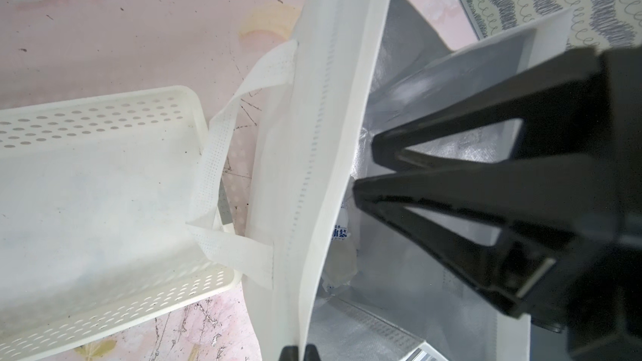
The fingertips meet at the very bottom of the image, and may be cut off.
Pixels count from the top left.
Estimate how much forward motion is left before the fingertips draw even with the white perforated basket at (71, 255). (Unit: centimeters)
Still 19.6 centimeters.

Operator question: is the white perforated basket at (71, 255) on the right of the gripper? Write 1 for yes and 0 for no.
0

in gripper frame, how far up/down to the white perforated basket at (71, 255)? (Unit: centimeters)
It's 9.4 centimeters down in the gripper's frame.

